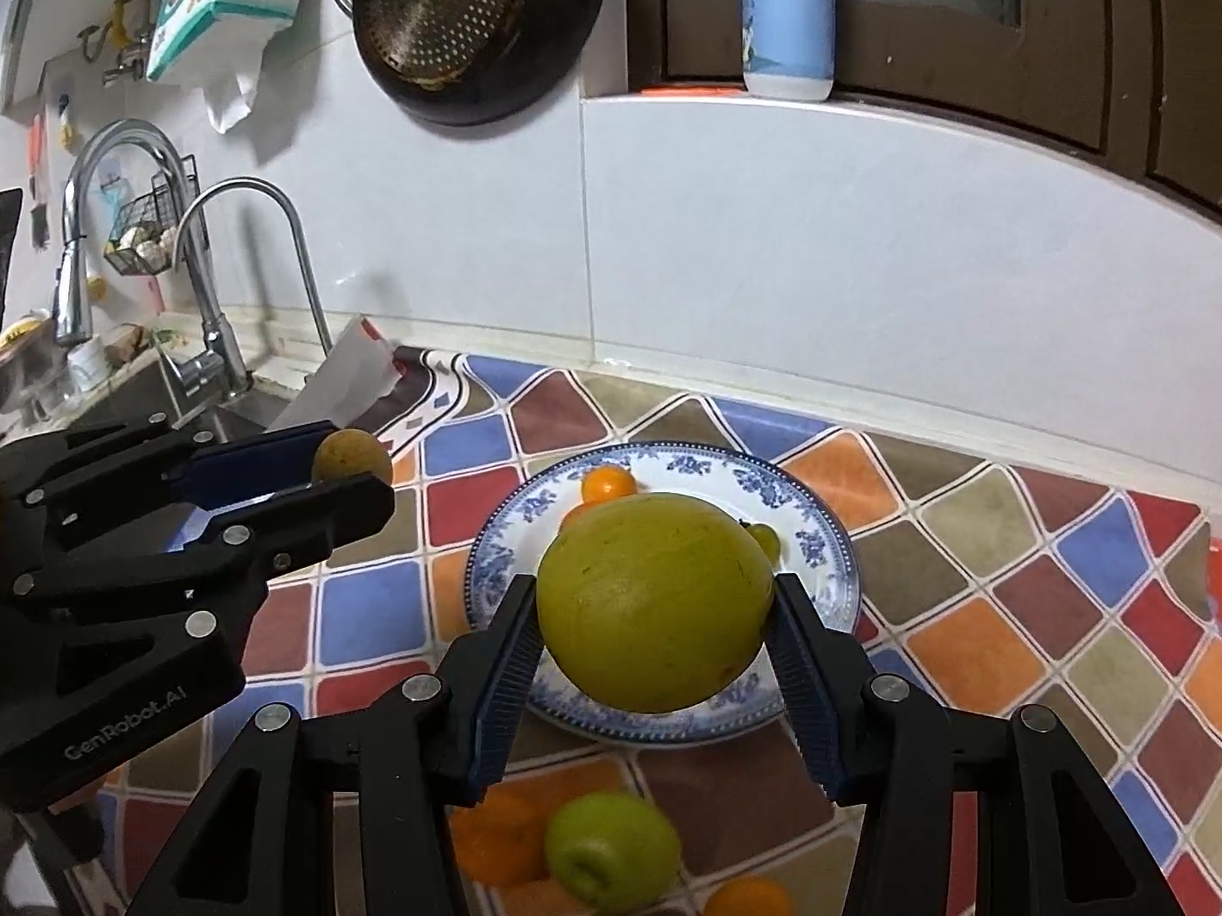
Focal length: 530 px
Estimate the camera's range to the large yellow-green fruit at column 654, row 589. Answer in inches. 3.9
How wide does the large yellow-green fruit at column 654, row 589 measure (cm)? 4.8
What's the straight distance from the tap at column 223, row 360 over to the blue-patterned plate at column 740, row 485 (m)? 0.628
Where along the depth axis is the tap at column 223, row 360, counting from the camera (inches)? 19.6
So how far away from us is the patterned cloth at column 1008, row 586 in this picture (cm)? 27.6
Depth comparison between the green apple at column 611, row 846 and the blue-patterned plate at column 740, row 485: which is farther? blue-patterned plate
